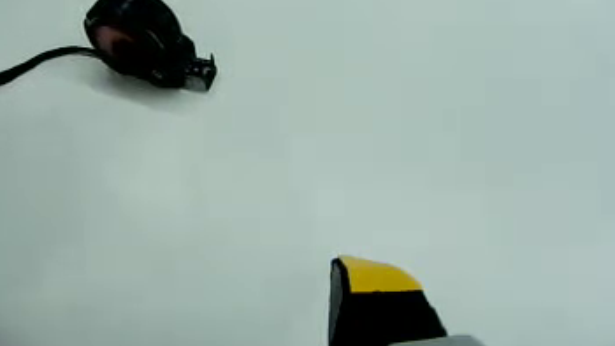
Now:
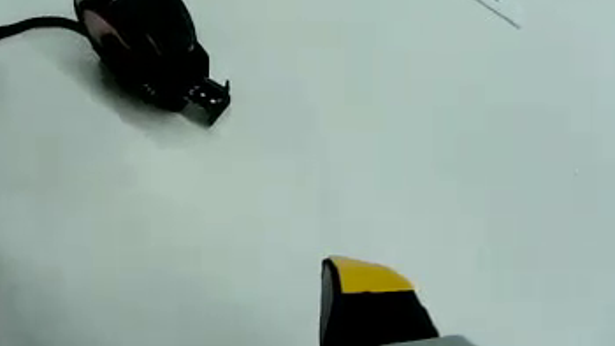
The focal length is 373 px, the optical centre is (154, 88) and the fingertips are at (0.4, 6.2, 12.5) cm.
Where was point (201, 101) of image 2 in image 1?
[196, 74]
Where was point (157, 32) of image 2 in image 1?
[157, 28]
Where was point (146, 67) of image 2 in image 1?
[153, 58]
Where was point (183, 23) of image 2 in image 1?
[171, 20]
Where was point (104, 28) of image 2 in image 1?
[115, 37]
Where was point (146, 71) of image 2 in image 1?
[153, 61]
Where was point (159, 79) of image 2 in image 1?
[163, 65]
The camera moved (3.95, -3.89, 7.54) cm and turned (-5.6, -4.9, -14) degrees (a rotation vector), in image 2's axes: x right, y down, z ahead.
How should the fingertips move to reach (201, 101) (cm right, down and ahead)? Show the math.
In image 1: (196, 74)
Lens distortion: small
Corrected for the turn = (196, 74) rotated by (5.6, 4.9, 14) degrees = (236, 52)
Disparity in y = 52 - 101 = -49 px
Pixels from centre = 52 - 88 = -36 px
Depth = (focal length · move down - pixels from centre · move ahead) / disparity = (373 · (-3.89) - (-36) · 7.54) / (-49) = (-1450.97 - (-271.44)) / (-49) = -1179.53 / (-49) = 24.1 cm
Right of the camera = (x - centre x) · depth / focal length = (201 - 154) · 24.1 / 373 = 3.0 cm
Down from the camera = (y - centre y) · depth / focal length = (101 - 88) · 24.1 / 373 = 0.8 cm
From the fingertips = (right, down, depth) - fingertips = (3.0, 0.8, 24.1) - (0.4, 6.2, 12.5) = (2.6, -5.4, 11.6) cm
Between the fingers? no
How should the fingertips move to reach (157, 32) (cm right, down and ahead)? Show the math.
In image 1: (157, 28)
Lens distortion: small
Corrected for the turn = (157, 28) rotated by (5.6, 4.9, 14) degrees = (208, -4)
Disparity in x = 208 - 157 = 51 px
Pixels from centre = 208 - 154 = 54 px
Depth = (focal length · move right - pixels from centre · move ahead) / disparity = (373 · 3.95 - 54 · 7.54) / 51 = (1473.35 - 407.16) / 51 = 1066.19 / 51 = 20.9 cm
Right of the camera = (x - centre x) · depth / focal length = (157 - 154) · 20.9 / 373 = 0.2 cm
Down from the camera = (y - centre y) · depth / focal length = (32 - 88) · 20.9 / 373 = -3.1 cm
From the fingertips = (right, down, depth) - fingertips = (0.2, -3.1, 20.9) - (0.4, 6.2, 12.5) = (-0.2, -9.3, 8.4) cm
Between the fingers? no
